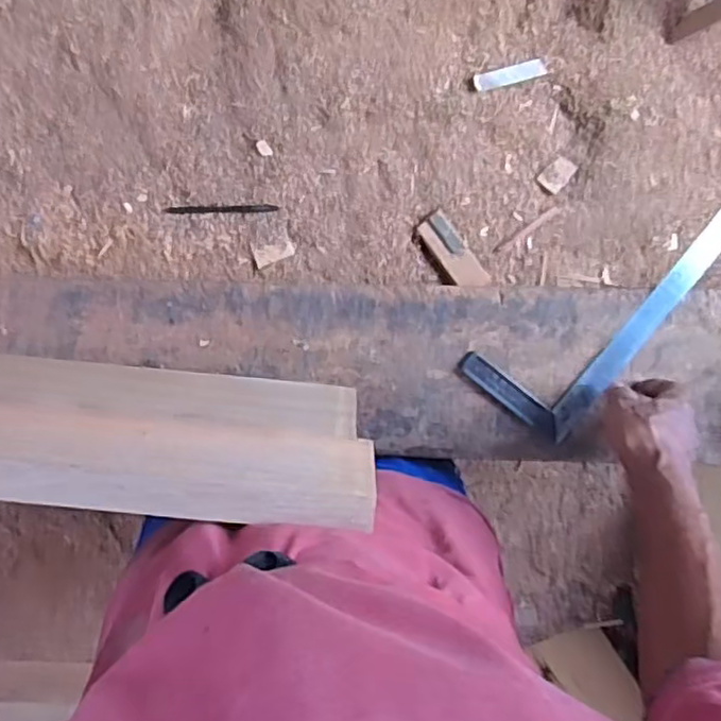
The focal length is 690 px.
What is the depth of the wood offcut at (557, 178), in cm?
94.7
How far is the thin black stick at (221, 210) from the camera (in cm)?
86.2
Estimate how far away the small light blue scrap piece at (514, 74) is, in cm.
88.6
